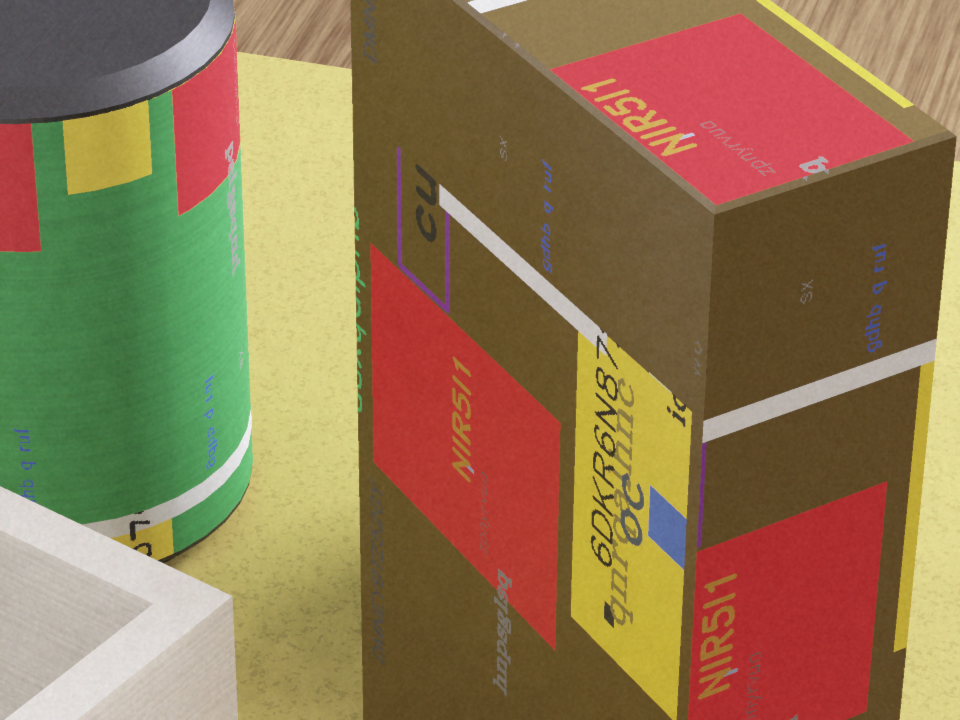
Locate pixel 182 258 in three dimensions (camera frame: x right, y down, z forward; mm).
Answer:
(-54, -18, 624)

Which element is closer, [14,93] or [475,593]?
[475,593]

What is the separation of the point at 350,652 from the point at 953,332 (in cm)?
16.5

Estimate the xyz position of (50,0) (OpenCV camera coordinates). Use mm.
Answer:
(-78, -65, 620)

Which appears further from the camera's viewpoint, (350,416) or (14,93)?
(350,416)

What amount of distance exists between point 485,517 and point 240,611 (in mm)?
121

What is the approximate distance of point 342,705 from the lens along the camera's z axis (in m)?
0.628

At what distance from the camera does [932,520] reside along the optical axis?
0.675m

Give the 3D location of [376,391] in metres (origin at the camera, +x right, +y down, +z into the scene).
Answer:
(-0.017, 0.005, 0.564)

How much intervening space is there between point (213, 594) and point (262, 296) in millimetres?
282

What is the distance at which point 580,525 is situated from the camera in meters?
0.512

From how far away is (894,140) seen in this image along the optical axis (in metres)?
0.465

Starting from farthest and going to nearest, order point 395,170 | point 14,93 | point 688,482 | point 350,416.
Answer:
point 350,416
point 14,93
point 395,170
point 688,482

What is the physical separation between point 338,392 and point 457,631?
0.505 ft

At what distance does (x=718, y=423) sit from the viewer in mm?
471

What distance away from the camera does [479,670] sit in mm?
560

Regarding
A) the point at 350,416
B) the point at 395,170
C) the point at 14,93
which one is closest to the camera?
the point at 395,170

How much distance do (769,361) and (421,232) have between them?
80 millimetres

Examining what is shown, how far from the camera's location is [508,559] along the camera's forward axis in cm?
53.8

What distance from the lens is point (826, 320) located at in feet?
1.550

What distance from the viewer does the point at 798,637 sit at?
50.4cm

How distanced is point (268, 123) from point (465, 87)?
11.85 inches

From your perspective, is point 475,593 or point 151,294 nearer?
point 475,593
